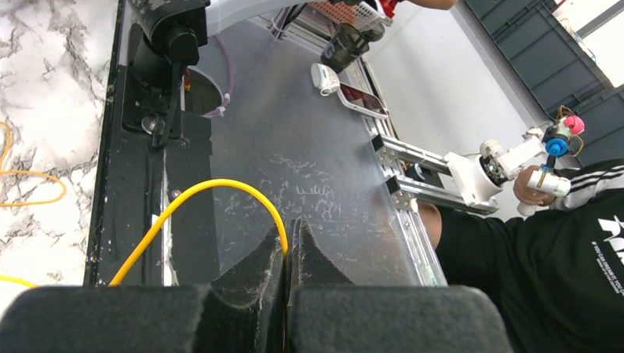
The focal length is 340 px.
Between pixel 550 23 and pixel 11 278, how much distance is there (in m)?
2.417

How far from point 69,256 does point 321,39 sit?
2.507ft

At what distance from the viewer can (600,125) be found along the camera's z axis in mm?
1650

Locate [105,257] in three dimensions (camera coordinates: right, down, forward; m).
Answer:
(-0.200, 0.079, 0.323)

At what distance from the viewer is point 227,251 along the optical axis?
40.4 cm

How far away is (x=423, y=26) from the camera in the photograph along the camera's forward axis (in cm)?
258.5

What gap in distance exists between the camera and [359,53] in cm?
78.1

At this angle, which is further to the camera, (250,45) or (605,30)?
(605,30)

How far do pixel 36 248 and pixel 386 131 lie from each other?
709 mm

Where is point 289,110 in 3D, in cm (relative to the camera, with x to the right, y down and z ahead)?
(-4.3, -12.2, 63.5)

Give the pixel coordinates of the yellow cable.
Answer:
(207, 185)

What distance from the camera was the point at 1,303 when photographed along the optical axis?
0.857 ft

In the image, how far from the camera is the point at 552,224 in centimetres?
91.2

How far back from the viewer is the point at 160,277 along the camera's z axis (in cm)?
34.3

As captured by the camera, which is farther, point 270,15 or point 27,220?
point 270,15

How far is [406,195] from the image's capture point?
71.4 centimetres

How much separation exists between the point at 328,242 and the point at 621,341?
737 millimetres
